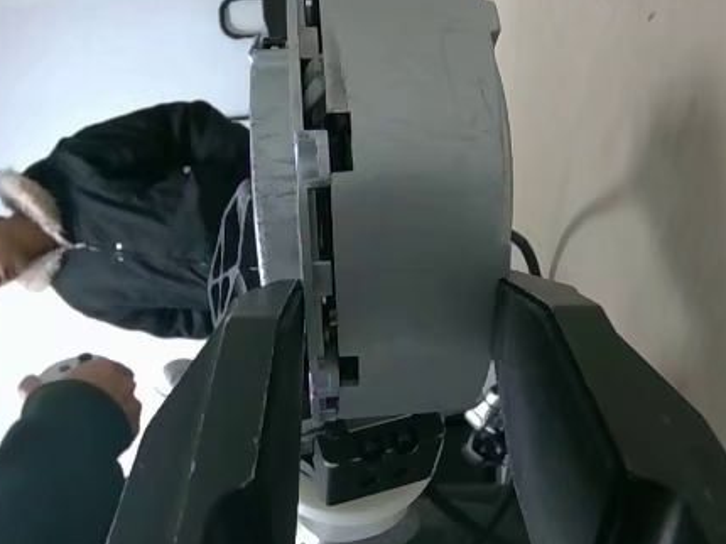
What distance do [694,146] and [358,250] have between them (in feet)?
0.420

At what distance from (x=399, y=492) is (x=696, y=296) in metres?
0.107

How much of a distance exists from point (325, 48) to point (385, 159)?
0.066 ft

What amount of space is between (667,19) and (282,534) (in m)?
0.179

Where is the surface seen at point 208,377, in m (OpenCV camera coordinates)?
(-0.017, 0.011, 0.072)

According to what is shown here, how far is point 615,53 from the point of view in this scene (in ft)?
0.710

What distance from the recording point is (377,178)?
9.3 cm

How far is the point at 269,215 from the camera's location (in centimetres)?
10.3

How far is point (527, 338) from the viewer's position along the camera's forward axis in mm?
86

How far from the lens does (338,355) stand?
0.105 m

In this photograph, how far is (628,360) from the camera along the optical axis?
2.98 inches

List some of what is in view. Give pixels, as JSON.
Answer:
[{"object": "person", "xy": [125, 259]}]

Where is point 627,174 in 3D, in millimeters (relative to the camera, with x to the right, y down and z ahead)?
(84, -31, 216)

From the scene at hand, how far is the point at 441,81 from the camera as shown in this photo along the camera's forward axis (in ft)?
0.314

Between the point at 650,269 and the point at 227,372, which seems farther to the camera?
the point at 650,269

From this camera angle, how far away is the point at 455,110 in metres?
0.095

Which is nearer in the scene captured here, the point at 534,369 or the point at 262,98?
the point at 534,369
